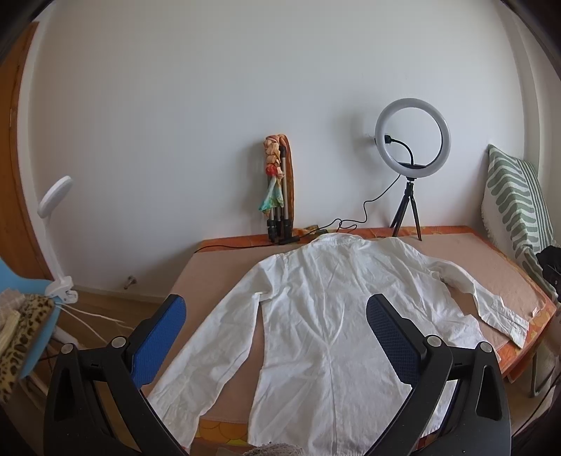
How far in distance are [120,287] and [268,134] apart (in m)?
1.062

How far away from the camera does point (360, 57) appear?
487 mm

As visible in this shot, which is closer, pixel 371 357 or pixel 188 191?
pixel 371 357

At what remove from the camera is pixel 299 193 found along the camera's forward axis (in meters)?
0.703

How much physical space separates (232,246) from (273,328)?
377mm

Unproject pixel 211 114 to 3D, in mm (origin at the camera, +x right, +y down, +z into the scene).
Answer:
(-204, -374, 587)

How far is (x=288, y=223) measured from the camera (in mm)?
685

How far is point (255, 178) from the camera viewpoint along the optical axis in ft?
2.234

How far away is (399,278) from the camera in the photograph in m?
0.463

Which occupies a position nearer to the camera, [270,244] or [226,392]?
[226,392]

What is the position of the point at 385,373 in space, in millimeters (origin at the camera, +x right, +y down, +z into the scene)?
(173, 224, 256)

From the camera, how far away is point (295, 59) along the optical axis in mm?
507

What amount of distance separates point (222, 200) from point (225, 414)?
24.69 inches

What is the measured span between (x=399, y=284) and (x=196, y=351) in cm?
46.4

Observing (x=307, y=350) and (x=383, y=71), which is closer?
(x=307, y=350)

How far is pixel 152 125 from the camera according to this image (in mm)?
591

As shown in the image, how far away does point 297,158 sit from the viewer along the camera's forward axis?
2.141 feet

